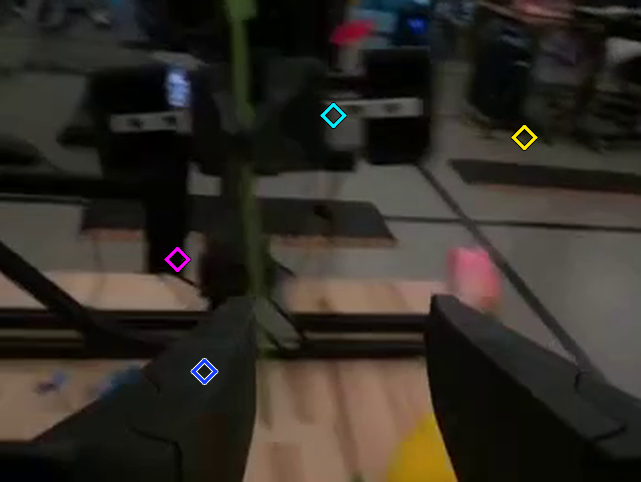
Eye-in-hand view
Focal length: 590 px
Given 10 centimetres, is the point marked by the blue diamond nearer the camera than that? Yes.
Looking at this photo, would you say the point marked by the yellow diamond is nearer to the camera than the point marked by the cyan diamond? No.
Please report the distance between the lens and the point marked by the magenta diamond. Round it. 94 centimetres.
